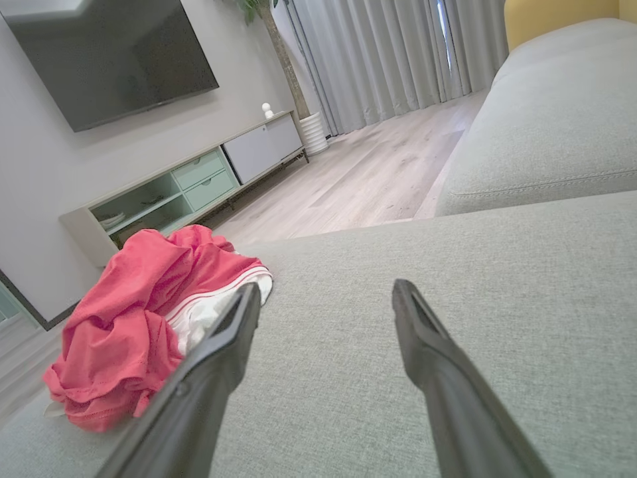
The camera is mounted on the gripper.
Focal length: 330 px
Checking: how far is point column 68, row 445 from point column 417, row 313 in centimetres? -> 36.4 cm.
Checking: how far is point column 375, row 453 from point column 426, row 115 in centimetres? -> 323.7 cm.
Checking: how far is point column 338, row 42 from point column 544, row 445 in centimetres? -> 404.0 cm.
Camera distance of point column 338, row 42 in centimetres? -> 356.1 cm.
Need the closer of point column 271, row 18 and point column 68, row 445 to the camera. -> Point column 68, row 445.
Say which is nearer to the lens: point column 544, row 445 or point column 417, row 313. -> Point column 417, row 313.
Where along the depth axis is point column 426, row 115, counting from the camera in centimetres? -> 300.9 cm.
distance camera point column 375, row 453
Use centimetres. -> 16.4 cm.
